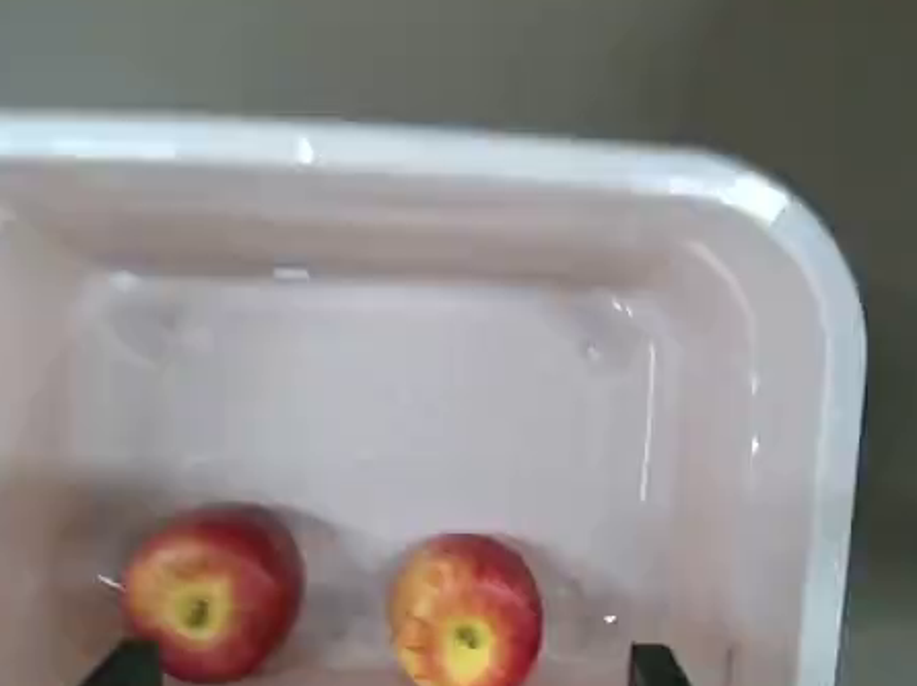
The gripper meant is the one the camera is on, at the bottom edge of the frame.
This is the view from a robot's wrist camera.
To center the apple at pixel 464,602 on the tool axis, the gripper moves 0.6 in right and 2.1 in down.
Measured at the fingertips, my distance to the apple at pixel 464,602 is 6.8 in.
